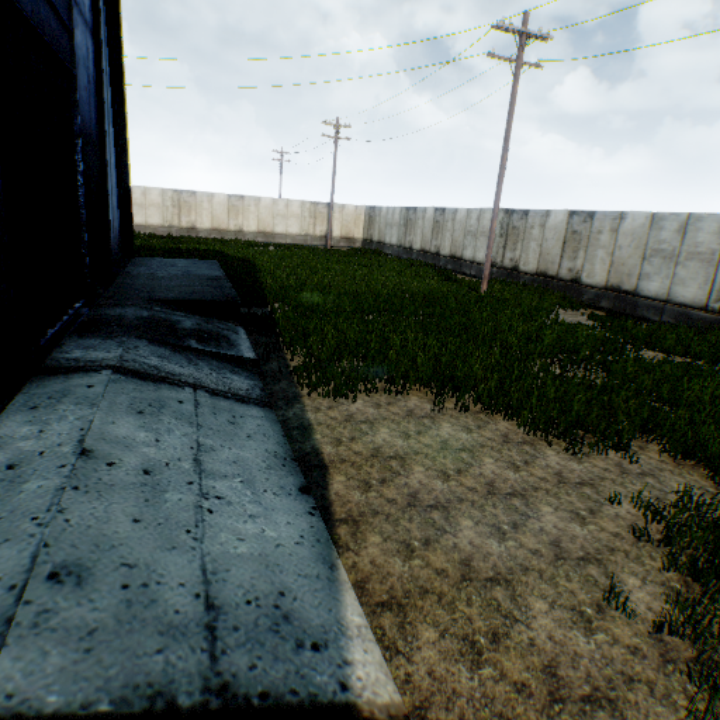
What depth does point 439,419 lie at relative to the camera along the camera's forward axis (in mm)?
6948

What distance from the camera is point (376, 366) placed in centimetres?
821

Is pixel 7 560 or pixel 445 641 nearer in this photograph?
pixel 7 560

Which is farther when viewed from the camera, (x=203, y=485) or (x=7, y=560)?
(x=203, y=485)

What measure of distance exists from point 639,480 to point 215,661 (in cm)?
531

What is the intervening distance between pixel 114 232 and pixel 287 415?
37.7ft

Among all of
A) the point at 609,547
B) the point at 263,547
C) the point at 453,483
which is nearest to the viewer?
the point at 263,547

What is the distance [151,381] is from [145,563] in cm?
328

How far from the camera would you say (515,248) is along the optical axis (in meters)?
22.0

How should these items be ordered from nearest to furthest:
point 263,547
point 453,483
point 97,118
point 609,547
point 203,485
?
point 263,547 < point 203,485 < point 609,547 < point 453,483 < point 97,118

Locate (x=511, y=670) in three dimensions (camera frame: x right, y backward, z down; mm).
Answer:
(1008, -3246, 2074)

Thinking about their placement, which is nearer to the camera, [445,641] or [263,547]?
[445,641]

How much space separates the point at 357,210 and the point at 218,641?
1543 inches

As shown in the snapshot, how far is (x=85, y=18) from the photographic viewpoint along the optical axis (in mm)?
9572

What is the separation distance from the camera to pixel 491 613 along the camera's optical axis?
3.67m

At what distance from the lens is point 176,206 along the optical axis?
3362cm

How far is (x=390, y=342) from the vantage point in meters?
9.80

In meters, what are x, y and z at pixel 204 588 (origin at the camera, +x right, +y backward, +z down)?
(-1.06, -3.11, 1.53)

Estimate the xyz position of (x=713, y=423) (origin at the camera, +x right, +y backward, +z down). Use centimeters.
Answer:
(529, -712, 93)

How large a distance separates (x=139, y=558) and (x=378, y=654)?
1.75m

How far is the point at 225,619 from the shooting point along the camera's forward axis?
296 centimetres

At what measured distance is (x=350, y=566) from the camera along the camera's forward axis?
13.0 ft

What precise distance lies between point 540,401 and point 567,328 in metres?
6.22
